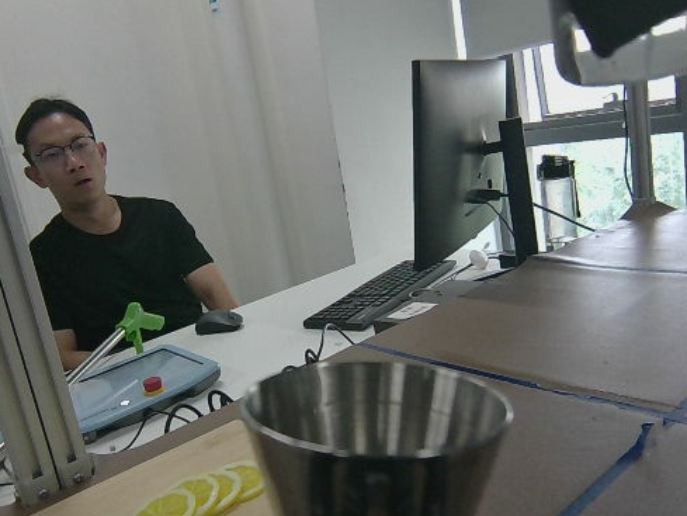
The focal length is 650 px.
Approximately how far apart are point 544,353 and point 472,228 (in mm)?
504

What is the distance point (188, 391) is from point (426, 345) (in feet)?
1.388

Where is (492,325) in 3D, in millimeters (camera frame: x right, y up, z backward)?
(191, -87, -847)

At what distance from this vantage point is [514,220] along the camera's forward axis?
1215 millimetres

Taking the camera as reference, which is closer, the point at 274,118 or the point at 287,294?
the point at 287,294

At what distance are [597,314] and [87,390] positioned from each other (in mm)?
797

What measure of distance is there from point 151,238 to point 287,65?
1.119 metres

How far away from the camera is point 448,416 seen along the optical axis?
145 mm

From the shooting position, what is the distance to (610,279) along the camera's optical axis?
95.6 centimetres

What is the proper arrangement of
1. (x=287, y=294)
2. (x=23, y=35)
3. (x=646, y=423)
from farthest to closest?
(x=23, y=35), (x=287, y=294), (x=646, y=423)

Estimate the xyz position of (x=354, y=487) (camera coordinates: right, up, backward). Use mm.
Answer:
(2, -38, -106)

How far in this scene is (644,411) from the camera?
1.891ft

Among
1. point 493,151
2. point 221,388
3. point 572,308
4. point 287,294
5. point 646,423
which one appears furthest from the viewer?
point 287,294

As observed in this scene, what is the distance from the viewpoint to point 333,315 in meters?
1.284

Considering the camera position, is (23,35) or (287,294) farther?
(23,35)

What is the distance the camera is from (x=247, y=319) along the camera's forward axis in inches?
56.24

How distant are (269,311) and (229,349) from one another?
9.06 inches

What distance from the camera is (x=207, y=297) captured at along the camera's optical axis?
5.635 feet

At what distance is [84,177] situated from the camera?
1571mm

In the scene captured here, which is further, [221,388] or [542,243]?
[542,243]

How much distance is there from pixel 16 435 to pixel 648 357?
2.019ft

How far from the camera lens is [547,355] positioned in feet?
2.393

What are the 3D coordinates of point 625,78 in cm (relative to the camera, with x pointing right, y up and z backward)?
(6.4, 4.1, -15.4)
